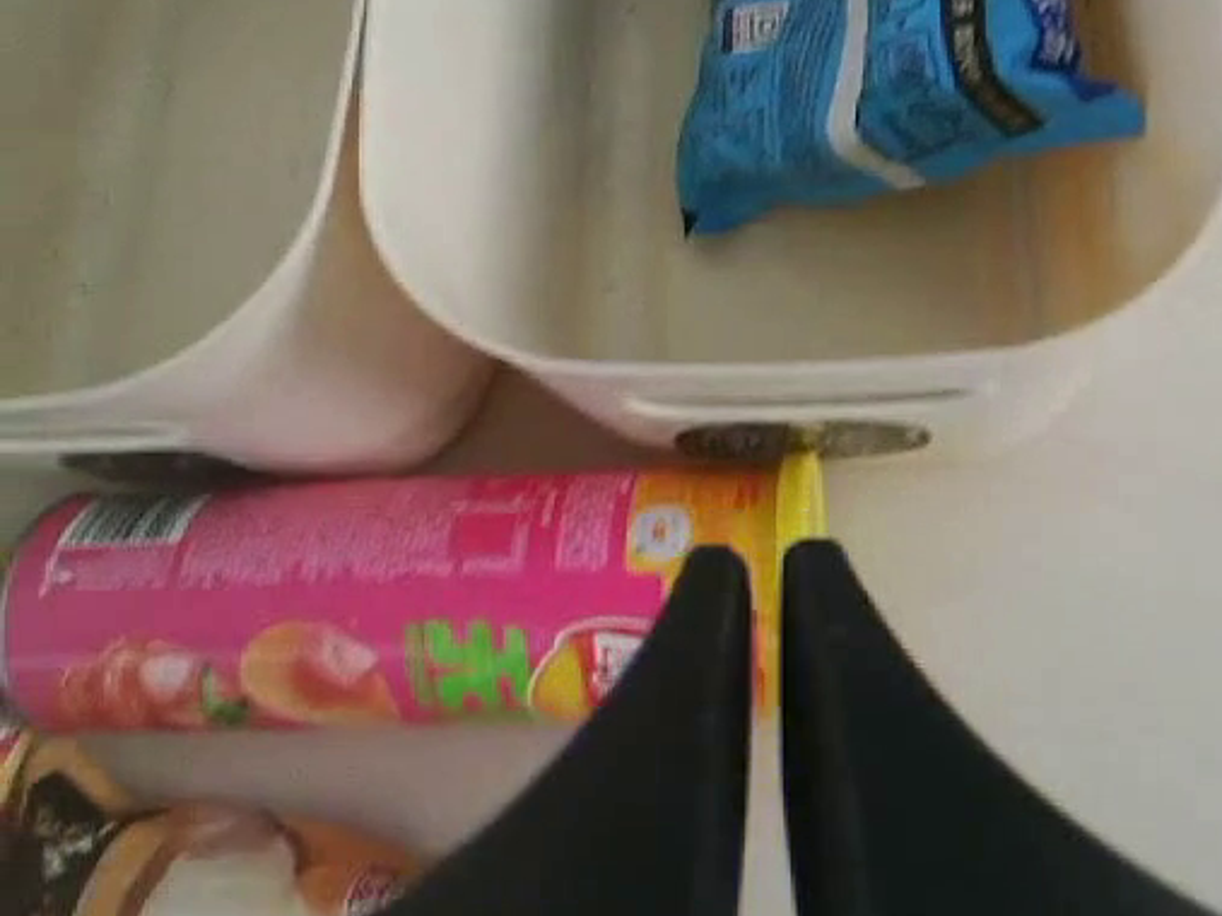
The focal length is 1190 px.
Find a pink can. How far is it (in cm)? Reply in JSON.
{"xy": [362, 601], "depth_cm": 29.5}
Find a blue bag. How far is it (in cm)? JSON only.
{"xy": [893, 47], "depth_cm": 30.1}
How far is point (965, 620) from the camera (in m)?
0.341
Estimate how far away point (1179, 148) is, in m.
0.252
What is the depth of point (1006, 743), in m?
0.329
